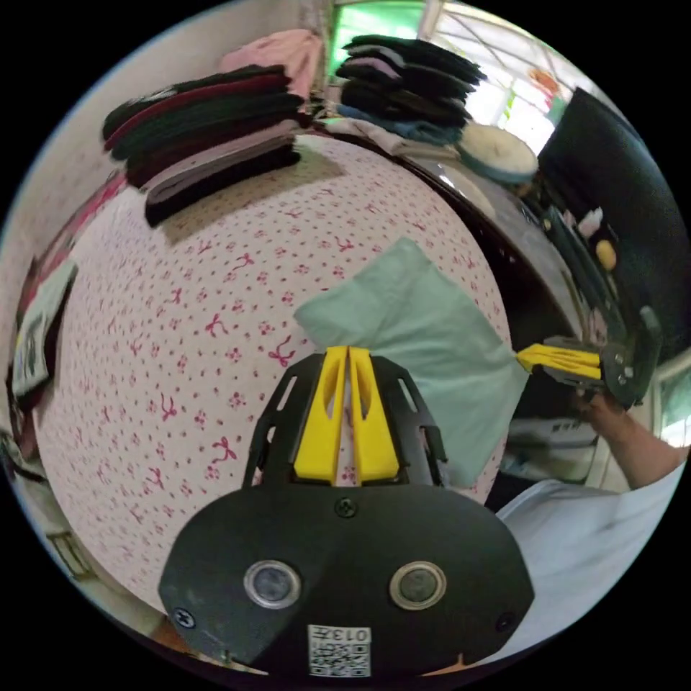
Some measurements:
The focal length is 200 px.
| pixel (x=440, y=188) vs pixel (x=382, y=304) depth delta (inches) | 7 |
| viewer distance to pixel (x=196, y=469) (inches) | 7 |
| depth reading for pixel (x=335, y=214) (inches) | 12 |
